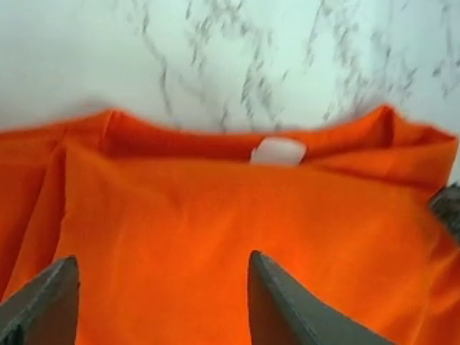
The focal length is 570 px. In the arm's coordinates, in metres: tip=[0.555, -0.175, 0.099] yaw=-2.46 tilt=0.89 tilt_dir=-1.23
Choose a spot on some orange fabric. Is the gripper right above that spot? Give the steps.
Orange fabric: at (164, 212)
Spot straight below the gripper: (114, 250)
Offset right in the image ≈ 0.017 m
Offset up in the image ≈ 0.012 m
Image right, in the arm's axes = (cos(yaw), sin(yaw)) = (cos(-2.46), sin(-2.46)) = (-0.777, -0.630)
Image up, in the arm's axes = (-sin(yaw), cos(yaw)) = (0.630, -0.777)
Move = offset right × image right + offset up × image up = 0.017 × (-0.777, -0.630) + 0.012 × (0.630, -0.777) = (-0.006, -0.020) m
Goal = tip + move = (0.555, -0.175) + (-0.006, -0.020) = (0.549, -0.195) m
Distance to move = √((-0.006)² + (-0.020)²) = 0.021 m
Lined up (within 0.02 m)? 0.021 ≥ 0.02, so no
